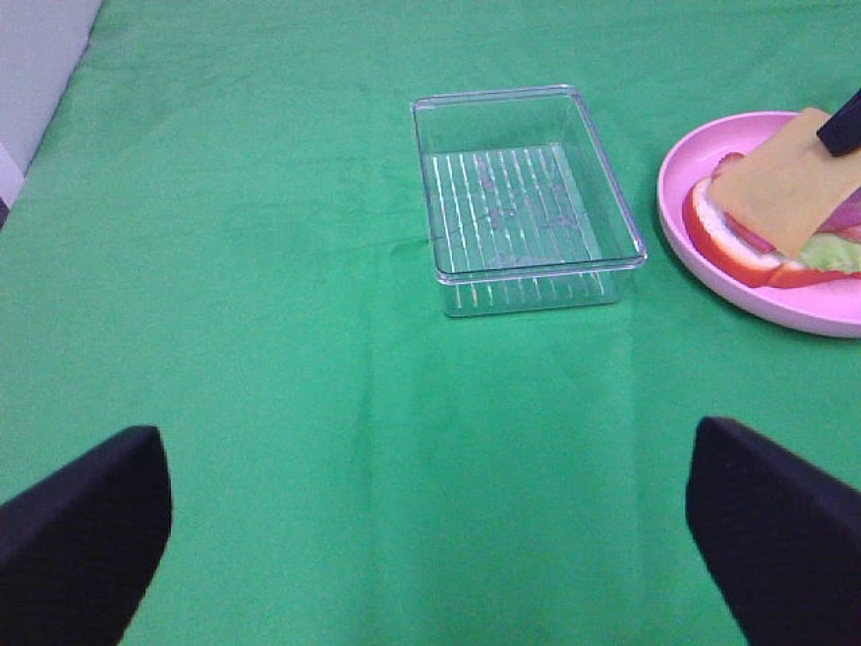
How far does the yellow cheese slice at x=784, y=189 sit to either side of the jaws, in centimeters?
Right 24.2 centimeters.

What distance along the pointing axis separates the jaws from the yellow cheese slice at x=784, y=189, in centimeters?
33.6 centimeters.

